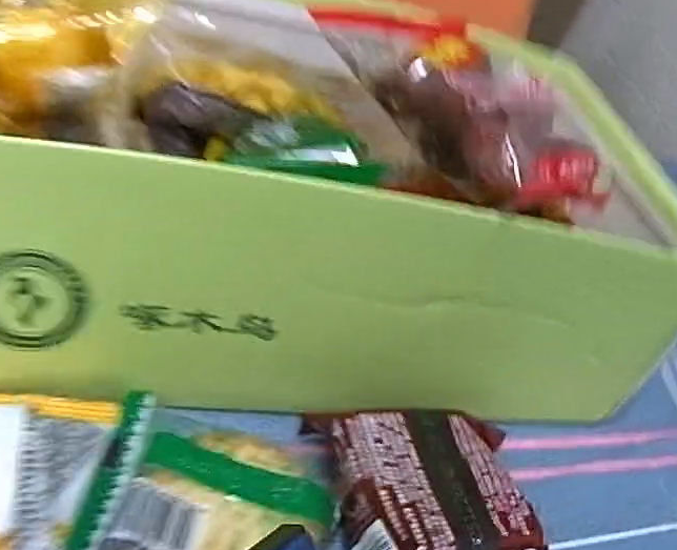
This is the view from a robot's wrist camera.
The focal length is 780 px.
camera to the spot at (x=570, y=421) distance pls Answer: Close to 30.0 centimetres.
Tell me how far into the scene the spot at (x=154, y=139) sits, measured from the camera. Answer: Maybe 25.7 centimetres.
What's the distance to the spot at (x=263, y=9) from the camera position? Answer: The spot at (x=263, y=9) sits about 32.5 centimetres away.
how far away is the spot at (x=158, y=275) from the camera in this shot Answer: Maybe 21.3 centimetres.
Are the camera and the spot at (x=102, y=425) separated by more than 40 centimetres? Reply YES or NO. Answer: NO
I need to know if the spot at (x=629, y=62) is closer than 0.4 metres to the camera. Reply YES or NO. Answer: NO
